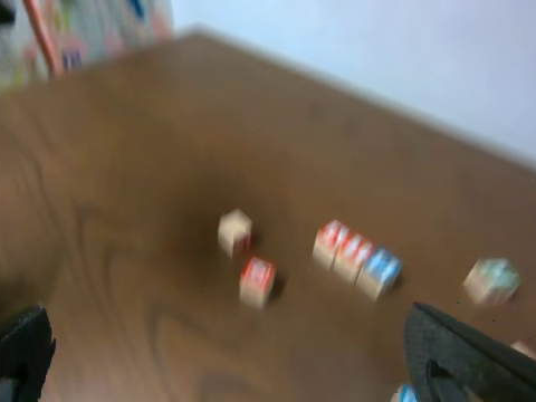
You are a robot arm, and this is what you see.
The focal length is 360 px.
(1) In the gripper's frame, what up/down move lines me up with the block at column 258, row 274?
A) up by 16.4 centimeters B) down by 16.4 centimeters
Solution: B
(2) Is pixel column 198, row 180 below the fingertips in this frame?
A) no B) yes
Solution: A
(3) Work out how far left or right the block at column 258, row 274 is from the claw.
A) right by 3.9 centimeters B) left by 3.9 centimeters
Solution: A
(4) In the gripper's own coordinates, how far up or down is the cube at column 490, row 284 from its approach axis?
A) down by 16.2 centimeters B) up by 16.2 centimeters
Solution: A
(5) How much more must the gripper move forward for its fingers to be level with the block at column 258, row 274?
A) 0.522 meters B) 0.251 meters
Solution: B
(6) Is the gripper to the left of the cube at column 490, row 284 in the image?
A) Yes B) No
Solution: A
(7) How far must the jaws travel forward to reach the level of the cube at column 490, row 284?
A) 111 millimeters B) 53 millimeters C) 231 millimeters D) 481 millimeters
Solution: C
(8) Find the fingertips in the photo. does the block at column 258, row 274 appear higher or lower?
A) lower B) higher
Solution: B
